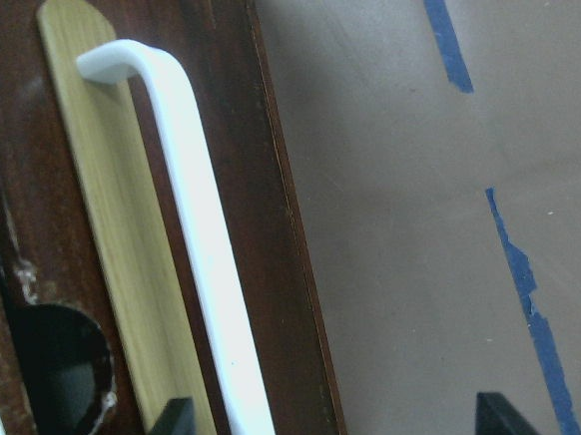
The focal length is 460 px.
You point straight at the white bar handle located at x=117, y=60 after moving 65 millimeters left and 113 millimeters up.
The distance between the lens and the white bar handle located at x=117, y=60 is 135 millimeters.
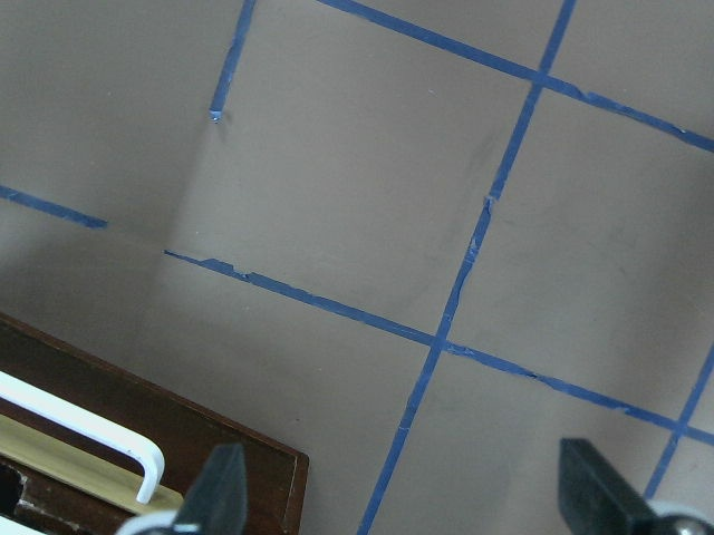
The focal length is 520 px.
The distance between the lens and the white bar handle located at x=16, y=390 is 289 millimeters.
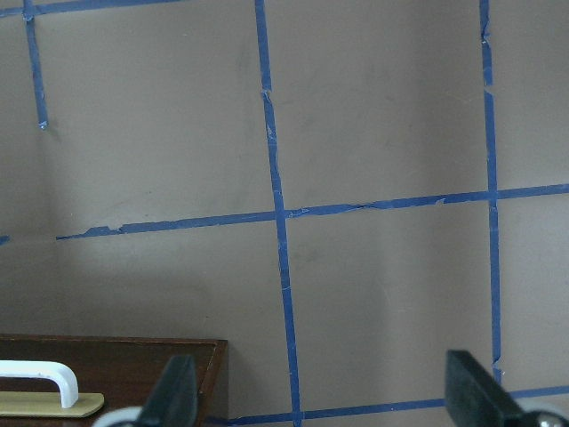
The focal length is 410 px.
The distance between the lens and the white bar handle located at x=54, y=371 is 307 millimeters.
